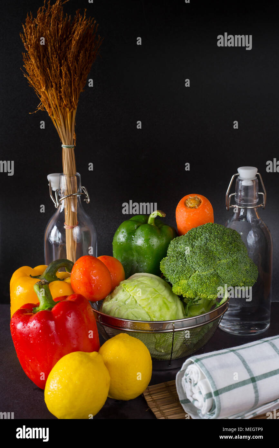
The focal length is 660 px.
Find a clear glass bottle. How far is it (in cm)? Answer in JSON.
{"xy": [257, 251], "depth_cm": 95.8}
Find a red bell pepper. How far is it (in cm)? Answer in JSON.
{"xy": [52, 332], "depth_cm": 78.3}
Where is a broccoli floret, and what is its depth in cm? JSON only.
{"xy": [207, 262], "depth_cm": 86.3}
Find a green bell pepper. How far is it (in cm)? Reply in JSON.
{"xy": [143, 243], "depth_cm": 94.3}
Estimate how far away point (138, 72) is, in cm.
104.4
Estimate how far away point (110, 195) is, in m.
1.087
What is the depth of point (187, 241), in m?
0.885
